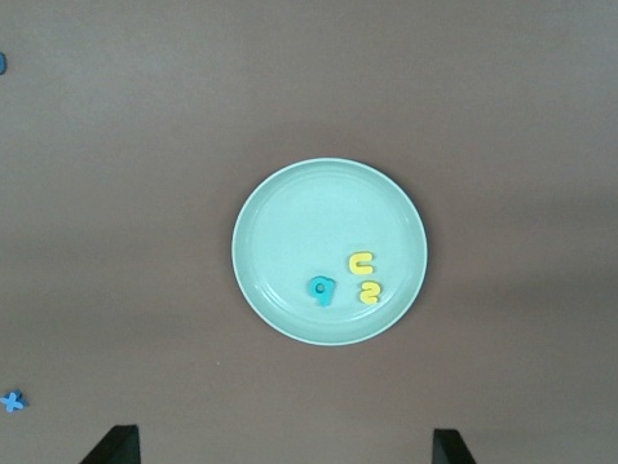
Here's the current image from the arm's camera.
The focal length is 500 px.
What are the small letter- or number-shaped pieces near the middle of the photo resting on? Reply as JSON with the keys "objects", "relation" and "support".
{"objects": "small letter- or number-shaped pieces", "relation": "on", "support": "plate"}
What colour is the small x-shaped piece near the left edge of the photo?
Blue
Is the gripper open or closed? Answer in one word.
Open
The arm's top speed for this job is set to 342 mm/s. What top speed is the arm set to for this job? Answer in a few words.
342 mm/s
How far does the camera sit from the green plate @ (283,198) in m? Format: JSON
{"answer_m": 0.517}
